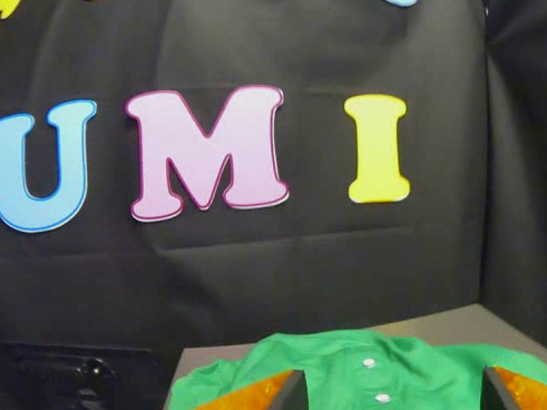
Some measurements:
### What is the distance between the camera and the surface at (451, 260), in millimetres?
Maybe 852 millimetres.

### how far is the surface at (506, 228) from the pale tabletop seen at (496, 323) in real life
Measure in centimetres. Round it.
approx 55 centimetres

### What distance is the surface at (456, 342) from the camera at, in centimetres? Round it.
Roughly 33 centimetres.

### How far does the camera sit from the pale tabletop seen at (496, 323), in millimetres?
It's 345 millimetres away.

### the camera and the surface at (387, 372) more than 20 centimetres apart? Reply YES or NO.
YES

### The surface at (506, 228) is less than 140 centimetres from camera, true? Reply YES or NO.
YES

